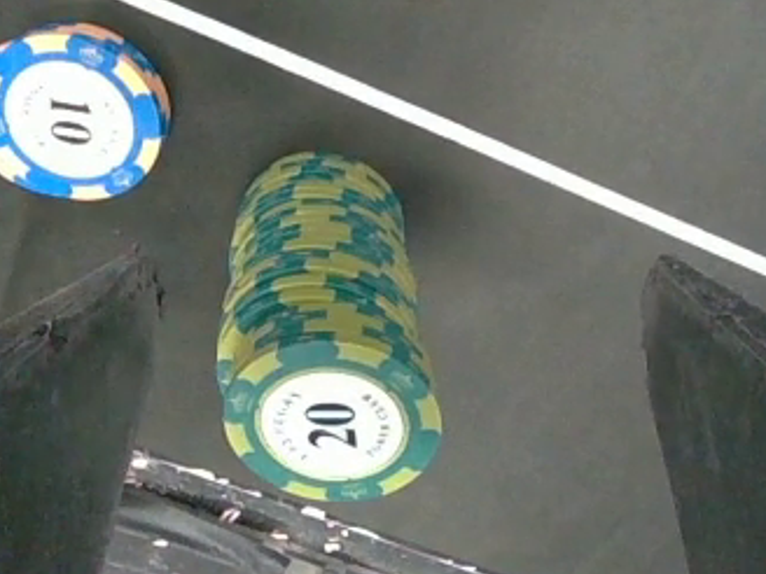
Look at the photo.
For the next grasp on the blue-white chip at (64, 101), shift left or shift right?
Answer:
Left.
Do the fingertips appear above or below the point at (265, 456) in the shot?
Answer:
Above.
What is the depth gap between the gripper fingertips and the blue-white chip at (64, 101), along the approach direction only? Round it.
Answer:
About 2 inches.
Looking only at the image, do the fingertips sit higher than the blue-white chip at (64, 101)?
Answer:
No.
